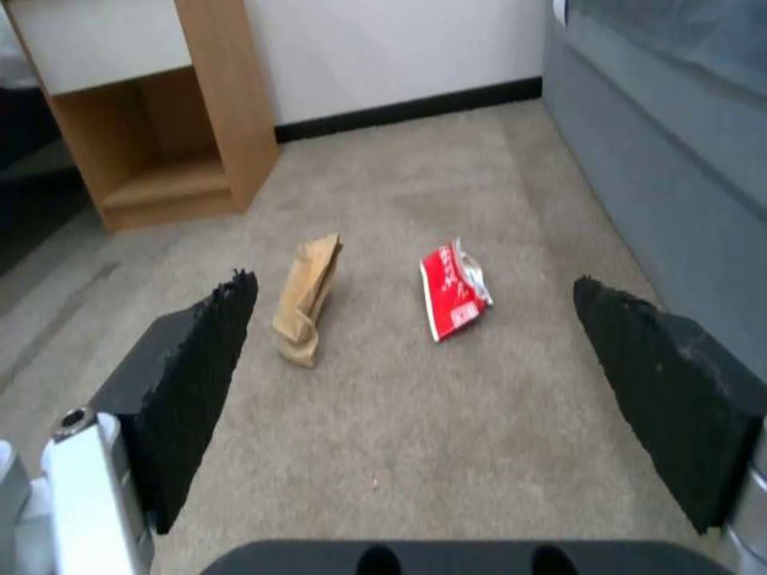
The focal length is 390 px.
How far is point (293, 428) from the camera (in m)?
0.519
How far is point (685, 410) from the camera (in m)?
0.081
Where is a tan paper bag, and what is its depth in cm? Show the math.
Location: (310, 278)
Opposite edges: (283, 291), (324, 300)
Size in the image = √((324 − 283)² + (300 − 291)²) = 42 px
True size ≈ 6.4 cm
Depth = focal length × true size / size in the image = 390 × 6.4 / 42 = 59.4 cm
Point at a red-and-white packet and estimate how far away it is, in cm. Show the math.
Location: (456, 294)
Opposite edges: (426, 302), (481, 269)
Size in the image = √((481 − 426)² + (302 − 269)²) = 64 px
True size ≈ 10.7 cm
Depth = focal length × true size / size in the image = 390 × 10.7 / 64 = 65.2 cm
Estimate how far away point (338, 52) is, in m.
1.188
